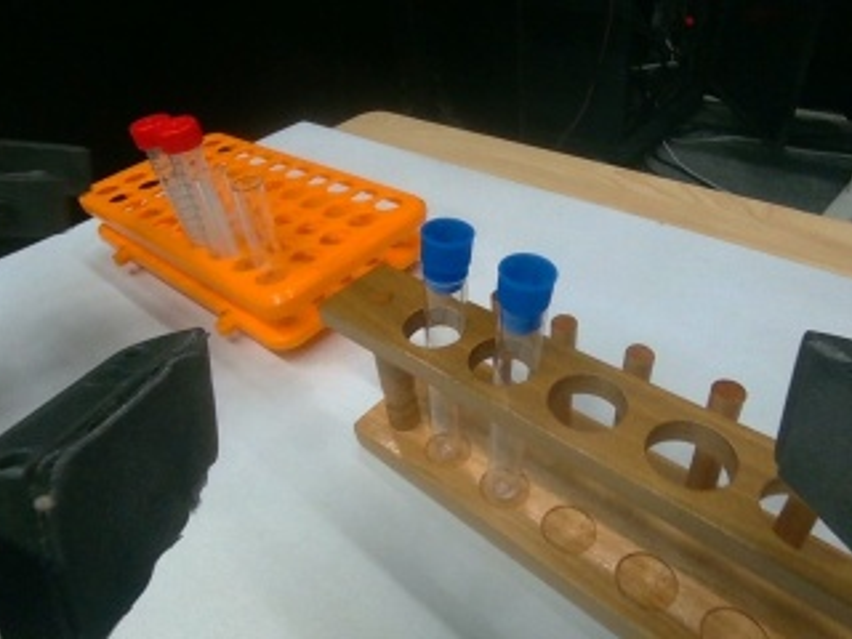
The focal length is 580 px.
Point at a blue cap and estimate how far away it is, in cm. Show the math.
Location: (445, 232)
Endpoints: (447, 219), (447, 291)
Size in the image = 291 - 219 = 72 px
True size ≈ 2.2 cm
Depth = focal length * true size / size in the image = 580 * 2.2 / 72 = 17.7 cm
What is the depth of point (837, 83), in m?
1.78
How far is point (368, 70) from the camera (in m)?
1.60
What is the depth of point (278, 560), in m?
0.23
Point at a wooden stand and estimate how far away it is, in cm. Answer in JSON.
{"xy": [642, 528], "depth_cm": 20.9}
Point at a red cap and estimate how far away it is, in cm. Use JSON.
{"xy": [145, 126], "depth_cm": 28.8}
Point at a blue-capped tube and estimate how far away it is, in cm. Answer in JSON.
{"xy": [528, 272], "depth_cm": 15.9}
